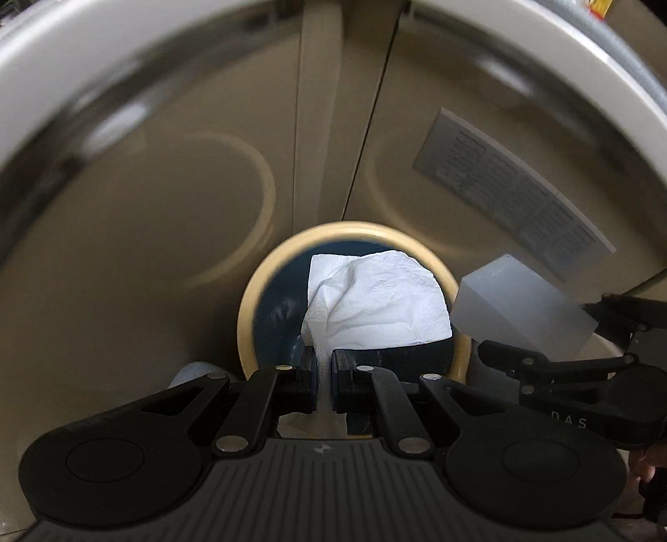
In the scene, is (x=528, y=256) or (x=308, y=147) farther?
(x=308, y=147)

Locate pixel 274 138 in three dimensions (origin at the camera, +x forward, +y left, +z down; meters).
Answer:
(0.295, 0.051, -0.144)

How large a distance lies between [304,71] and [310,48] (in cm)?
2.5

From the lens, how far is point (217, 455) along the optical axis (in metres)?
0.05

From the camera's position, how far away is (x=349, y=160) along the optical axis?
432mm

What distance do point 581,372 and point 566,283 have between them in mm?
239

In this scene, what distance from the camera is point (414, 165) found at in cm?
34.9

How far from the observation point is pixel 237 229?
13.44 inches

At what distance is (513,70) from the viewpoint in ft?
0.58

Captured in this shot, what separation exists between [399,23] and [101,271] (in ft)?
1.08

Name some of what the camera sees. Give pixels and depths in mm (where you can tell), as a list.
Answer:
- counter (50, 54)
- tissue (379, 304): 154 mm
- bin (246, 321): 355 mm

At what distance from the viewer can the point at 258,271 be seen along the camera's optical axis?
0.38 metres

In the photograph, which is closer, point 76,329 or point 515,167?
point 76,329

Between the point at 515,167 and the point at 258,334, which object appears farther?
the point at 258,334

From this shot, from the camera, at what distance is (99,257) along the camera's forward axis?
0.532 ft

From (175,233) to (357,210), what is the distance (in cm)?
33.0

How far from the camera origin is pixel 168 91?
0.437 feet

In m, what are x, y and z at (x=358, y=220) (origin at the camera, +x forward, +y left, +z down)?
(0.522, -0.058, -0.099)
